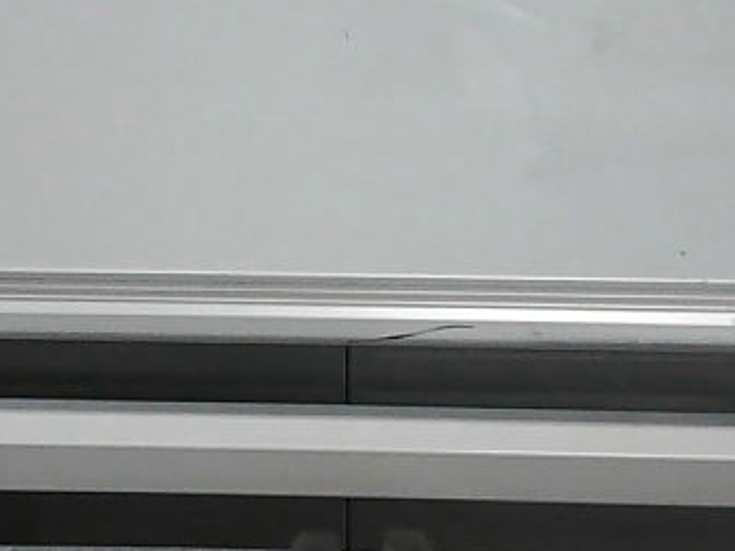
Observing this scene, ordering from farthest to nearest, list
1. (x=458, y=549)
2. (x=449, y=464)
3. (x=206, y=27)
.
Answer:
(x=458, y=549)
(x=449, y=464)
(x=206, y=27)

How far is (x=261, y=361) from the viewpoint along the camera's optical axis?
0.289 m

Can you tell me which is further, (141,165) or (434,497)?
(434,497)

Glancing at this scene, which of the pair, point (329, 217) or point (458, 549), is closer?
point (329, 217)

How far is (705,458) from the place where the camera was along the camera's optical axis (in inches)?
11.51

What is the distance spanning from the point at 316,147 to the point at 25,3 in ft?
0.231

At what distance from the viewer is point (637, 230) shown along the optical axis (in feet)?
0.860

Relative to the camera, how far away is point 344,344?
28.1cm

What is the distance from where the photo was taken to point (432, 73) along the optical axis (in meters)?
0.241

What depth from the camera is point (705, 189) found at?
255 mm

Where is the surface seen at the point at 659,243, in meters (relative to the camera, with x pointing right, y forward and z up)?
(0.071, 0.264, 0.008)

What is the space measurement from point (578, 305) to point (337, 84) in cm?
8.3

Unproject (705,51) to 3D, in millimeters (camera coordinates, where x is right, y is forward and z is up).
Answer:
(73, 237, 48)

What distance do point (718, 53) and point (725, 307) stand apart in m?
0.067

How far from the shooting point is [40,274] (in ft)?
0.899

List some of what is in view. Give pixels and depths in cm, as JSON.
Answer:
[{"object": "board", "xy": [206, 40], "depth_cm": 23.8}]

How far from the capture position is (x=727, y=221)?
26.0 cm

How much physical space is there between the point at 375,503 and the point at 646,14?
0.524 feet
